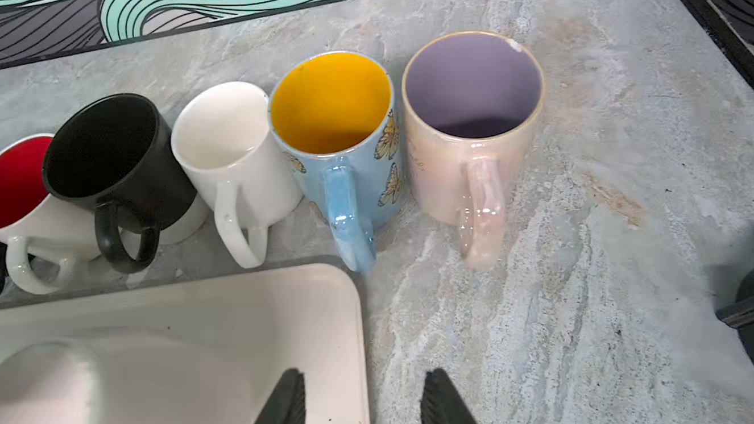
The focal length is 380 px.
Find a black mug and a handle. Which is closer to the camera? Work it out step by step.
Black mug: pixel (104, 157), depth ≈ 32.2 cm
Handle: pixel (351, 231), depth ≈ 22.5 cm
Comparison: 22.5 < 32.2
Answer: handle
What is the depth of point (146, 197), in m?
0.282
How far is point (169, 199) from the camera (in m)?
0.302
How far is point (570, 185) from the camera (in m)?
0.317
